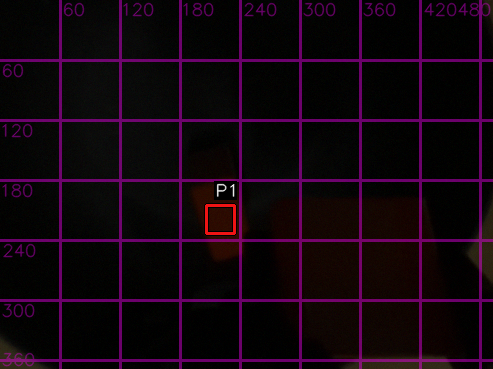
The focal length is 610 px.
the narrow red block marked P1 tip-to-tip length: 1.7 inches
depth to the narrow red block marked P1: 8.7 inches
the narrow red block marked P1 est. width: 0.7 inches
